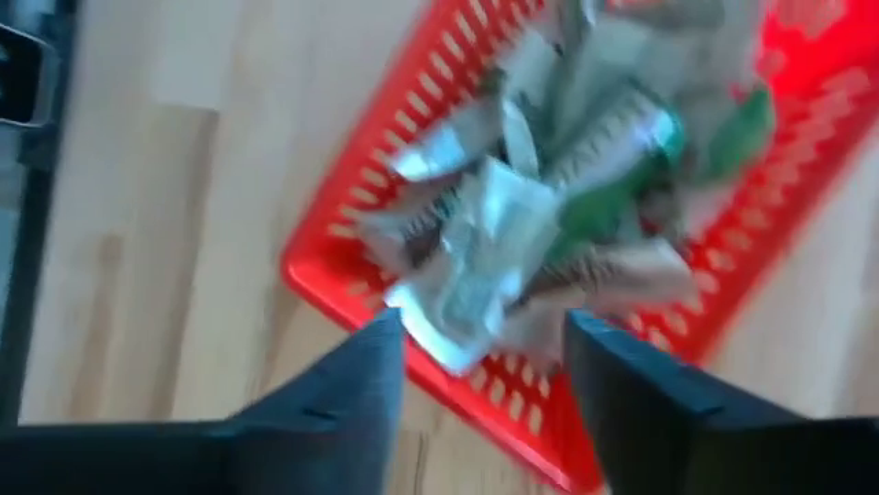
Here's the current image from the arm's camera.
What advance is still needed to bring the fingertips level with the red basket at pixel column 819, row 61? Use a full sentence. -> The approach depth from the fingertips to the red basket at pixel column 819, row 61 is about 4.3 centimeters.
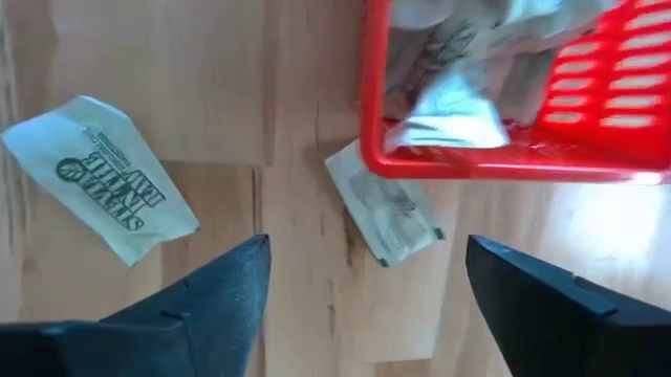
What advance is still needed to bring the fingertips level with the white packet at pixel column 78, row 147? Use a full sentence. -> The approach depth from the fingertips to the white packet at pixel column 78, row 147 is about 1.6 centimeters.
